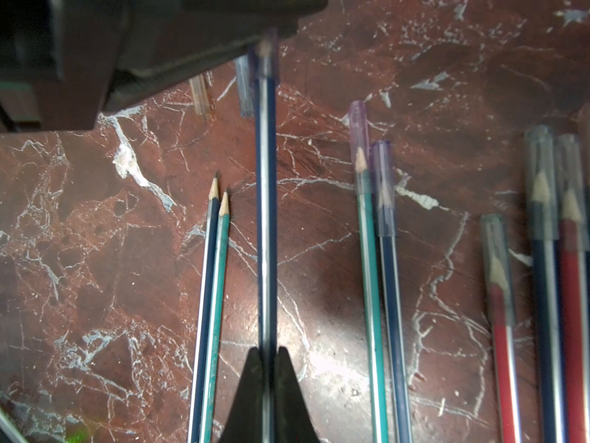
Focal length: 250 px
Give me the depth of the spot at pixel (221,181).
A) 16.0 cm B) 9.8 cm C) 26.4 cm D) 43.5 cm
Answer:
A
Which sits closer to the camera, the dark blue pencil at (266,211) or the spot at pixel (460,417), in this frame?
A) the spot at pixel (460,417) B) the dark blue pencil at (266,211)
Answer:
B
Find the distance between the dark blue pencil at (266,211) and the spot at pixel (24,206).
A) 25.9 cm B) 36.3 cm
Answer:
A
In terms of distance from the camera, by what margin does the spot at pixel (24,206) exceed the spot at pixel (257,383)?
A) 18.0 cm B) 5.6 cm C) 12.1 cm D) 8.2 cm
Answer:
C
Give me the depth of the spot at pixel (515,171).
A) 28.0 cm B) 6.2 cm C) 13.2 cm
Answer:
C
distance the spot at pixel (515,171) and the spot at pixel (126,156)
A) 46.5 cm B) 23.9 cm
Answer:
B
distance the spot at pixel (257,383) and the spot at pixel (132,398)
A) 38.3 cm B) 25.2 cm C) 16.6 cm
Answer:
C
